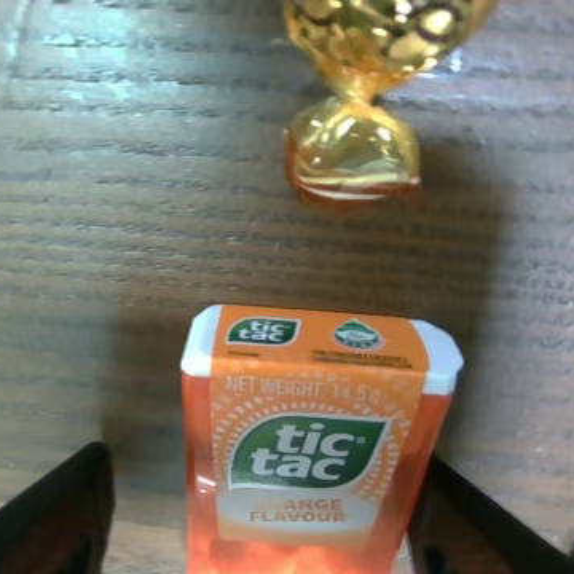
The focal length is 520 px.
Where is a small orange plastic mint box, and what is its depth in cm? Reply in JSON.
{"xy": [319, 388], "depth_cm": 7.0}
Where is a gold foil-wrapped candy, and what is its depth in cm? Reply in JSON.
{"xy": [373, 40], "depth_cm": 5.7}
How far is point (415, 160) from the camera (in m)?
0.067
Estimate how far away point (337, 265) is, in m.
0.077
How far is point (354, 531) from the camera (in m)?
0.083
